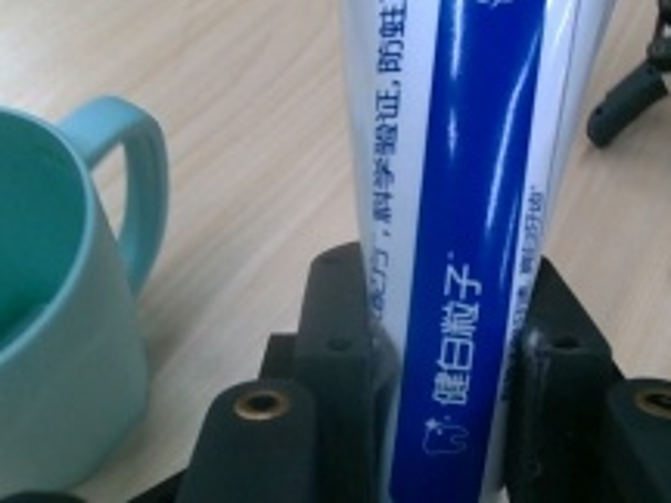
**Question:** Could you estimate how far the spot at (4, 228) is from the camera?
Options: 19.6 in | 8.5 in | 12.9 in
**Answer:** 8.5 in

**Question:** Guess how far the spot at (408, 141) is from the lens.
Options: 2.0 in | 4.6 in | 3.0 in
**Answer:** 3.0 in

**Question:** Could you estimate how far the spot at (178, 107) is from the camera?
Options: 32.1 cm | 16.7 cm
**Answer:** 32.1 cm

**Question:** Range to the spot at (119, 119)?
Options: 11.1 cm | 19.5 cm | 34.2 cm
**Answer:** 19.5 cm

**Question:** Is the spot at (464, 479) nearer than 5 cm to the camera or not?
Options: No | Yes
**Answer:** No

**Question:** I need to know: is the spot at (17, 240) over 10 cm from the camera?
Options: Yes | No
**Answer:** Yes

